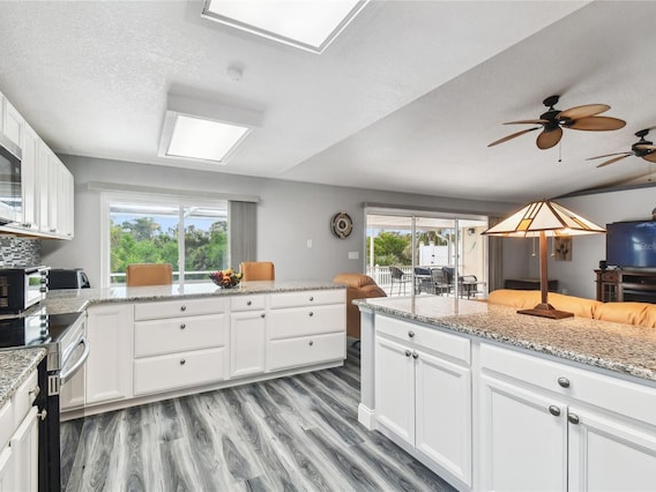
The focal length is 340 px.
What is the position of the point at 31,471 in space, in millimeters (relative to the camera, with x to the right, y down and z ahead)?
(-1007, 767, 1114)

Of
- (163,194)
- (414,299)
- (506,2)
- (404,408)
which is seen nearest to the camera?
(506,2)

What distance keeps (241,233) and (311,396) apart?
2644 mm

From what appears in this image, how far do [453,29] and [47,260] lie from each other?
4.37 metres

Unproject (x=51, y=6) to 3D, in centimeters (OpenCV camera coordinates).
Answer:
(-126, -109, 150)

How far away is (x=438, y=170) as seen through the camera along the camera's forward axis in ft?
17.4

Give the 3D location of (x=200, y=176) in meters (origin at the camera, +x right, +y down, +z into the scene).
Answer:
(-1.72, -0.94, 4.52)

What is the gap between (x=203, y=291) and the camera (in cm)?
285

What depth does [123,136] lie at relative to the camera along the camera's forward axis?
3.21 metres

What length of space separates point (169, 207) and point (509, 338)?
4.25 metres

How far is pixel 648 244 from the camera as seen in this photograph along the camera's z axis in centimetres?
614

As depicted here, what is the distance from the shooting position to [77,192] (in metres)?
3.81

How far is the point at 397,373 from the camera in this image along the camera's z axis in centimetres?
200

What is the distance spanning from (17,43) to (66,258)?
269 centimetres

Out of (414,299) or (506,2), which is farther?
(414,299)

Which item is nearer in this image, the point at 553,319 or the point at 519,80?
the point at 553,319

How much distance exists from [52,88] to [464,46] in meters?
2.63

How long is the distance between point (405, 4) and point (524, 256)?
7824mm

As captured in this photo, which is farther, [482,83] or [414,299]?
[482,83]

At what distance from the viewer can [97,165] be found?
390 centimetres

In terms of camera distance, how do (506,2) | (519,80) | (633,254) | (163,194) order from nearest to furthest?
(506,2) → (519,80) → (163,194) → (633,254)

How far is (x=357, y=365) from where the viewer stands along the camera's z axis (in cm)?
356

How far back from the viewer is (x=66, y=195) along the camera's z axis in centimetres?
331
